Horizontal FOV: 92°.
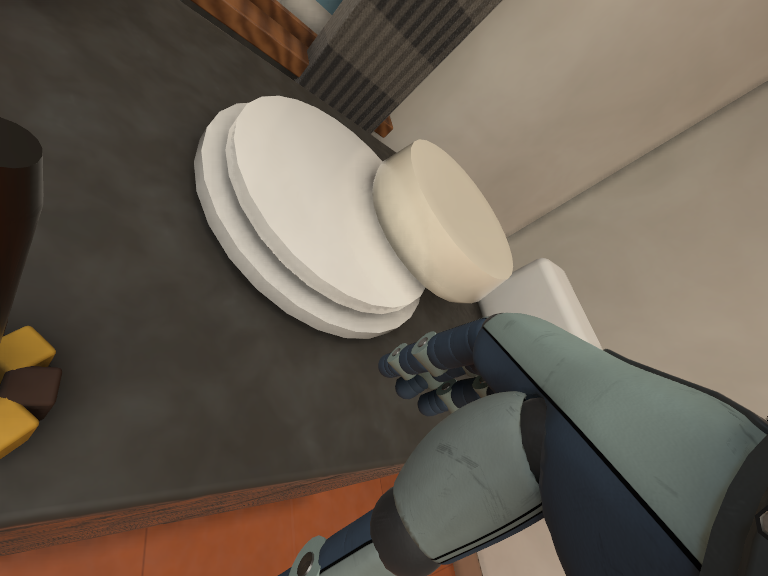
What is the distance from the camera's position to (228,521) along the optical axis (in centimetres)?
106.5

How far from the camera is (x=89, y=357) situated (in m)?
0.277

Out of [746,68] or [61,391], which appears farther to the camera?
[746,68]

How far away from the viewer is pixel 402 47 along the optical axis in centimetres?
78.0

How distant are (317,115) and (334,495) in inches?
50.08

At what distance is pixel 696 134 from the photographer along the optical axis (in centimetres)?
131.5

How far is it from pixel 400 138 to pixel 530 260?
33.57 inches

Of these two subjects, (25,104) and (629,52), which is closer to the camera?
(25,104)

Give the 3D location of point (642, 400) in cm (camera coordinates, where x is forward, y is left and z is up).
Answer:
(6.1, -4.2, -1.8)

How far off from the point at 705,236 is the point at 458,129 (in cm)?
90.0

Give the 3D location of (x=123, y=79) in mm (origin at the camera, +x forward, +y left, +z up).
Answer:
(419, 293, 235)

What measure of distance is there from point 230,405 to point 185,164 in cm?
27.8

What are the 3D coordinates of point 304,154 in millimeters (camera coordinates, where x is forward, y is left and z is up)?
(481, 103, 172)

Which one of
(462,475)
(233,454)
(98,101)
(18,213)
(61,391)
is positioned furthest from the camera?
(98,101)

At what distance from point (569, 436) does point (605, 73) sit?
1.340 metres

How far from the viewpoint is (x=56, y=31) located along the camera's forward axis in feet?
1.268

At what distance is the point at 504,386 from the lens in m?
0.092

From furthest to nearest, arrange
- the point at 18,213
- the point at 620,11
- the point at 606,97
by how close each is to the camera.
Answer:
the point at 606,97 > the point at 620,11 > the point at 18,213

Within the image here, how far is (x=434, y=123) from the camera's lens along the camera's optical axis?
1108mm

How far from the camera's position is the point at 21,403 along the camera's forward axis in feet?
0.696

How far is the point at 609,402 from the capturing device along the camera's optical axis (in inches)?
2.49

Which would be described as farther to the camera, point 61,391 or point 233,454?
point 233,454

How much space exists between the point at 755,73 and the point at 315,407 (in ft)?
5.500
